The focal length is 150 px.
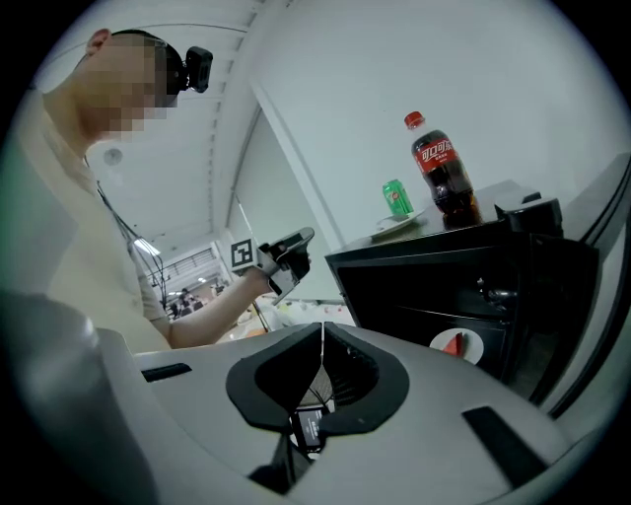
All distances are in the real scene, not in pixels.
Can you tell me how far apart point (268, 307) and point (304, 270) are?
2.458m

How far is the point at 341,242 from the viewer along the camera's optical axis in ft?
2.630

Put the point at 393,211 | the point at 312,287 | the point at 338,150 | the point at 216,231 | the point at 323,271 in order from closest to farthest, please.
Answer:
the point at 393,211 → the point at 338,150 → the point at 323,271 → the point at 312,287 → the point at 216,231

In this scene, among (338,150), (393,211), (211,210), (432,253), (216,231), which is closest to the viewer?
(432,253)

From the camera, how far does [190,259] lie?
371.8cm

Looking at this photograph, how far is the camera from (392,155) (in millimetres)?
458

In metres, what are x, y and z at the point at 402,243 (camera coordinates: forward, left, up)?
(0.174, -0.099, 0.011)

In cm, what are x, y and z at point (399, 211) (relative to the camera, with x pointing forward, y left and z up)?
(40.0, -22.3, 11.9)

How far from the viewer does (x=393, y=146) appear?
441 mm

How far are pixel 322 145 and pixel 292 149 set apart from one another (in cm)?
23.1

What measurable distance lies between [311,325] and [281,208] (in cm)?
149.1

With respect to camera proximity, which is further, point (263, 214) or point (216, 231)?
point (216, 231)

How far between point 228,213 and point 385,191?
348.2cm

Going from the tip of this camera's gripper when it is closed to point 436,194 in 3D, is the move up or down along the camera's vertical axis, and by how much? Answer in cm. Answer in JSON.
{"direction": "up", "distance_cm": 13.6}

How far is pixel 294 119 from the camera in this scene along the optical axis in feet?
2.230

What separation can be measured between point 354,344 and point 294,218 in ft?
4.470

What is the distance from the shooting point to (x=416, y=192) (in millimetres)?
459

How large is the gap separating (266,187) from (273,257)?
148.0 cm

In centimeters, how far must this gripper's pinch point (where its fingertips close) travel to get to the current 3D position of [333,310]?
146.7

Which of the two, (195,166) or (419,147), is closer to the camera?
(419,147)

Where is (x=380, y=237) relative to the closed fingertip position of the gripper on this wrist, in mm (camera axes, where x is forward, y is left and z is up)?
(160, -112, 81)

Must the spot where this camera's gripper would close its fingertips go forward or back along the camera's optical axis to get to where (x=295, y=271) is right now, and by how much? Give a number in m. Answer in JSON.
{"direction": "forward", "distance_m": 0.227}

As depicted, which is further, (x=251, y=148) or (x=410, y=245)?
(x=251, y=148)

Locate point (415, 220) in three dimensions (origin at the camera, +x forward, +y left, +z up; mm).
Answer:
(253, -174, 60)

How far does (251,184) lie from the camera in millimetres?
1720

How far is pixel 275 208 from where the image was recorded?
1.516 m

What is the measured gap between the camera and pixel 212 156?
164.4cm
